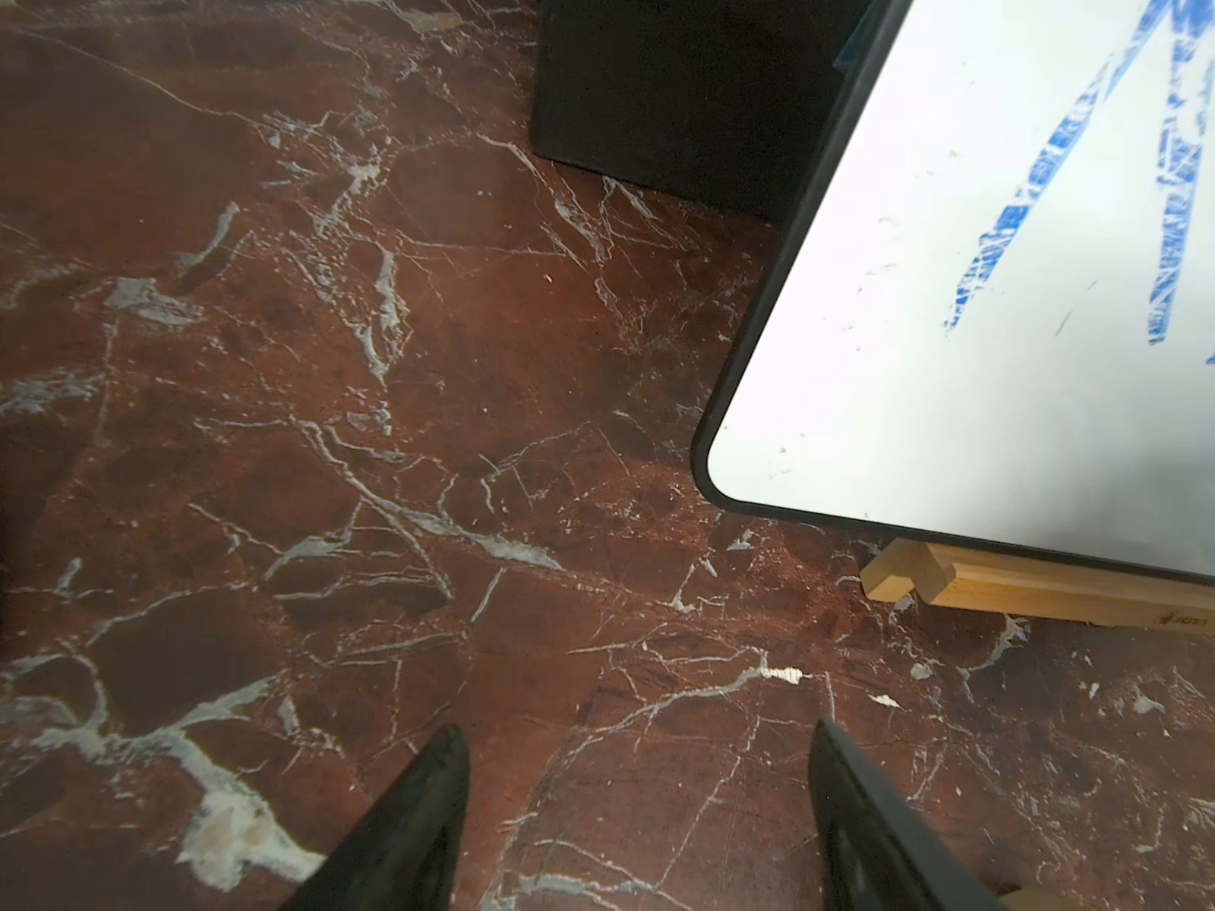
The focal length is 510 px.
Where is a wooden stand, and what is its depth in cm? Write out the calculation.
Pixel: (954, 577)
Edge pixels: (1055, 618), (1061, 564)
Size in the image = sqrt((1061 - 1055)^2 + (618 - 564)^2) = 54 px
Real size ≈ 2.3 cm
Depth = focal length * real size / size in the image = 510 * 2.3 / 54 = 21.7 cm
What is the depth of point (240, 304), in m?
0.211
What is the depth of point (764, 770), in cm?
20.6
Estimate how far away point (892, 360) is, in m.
0.158
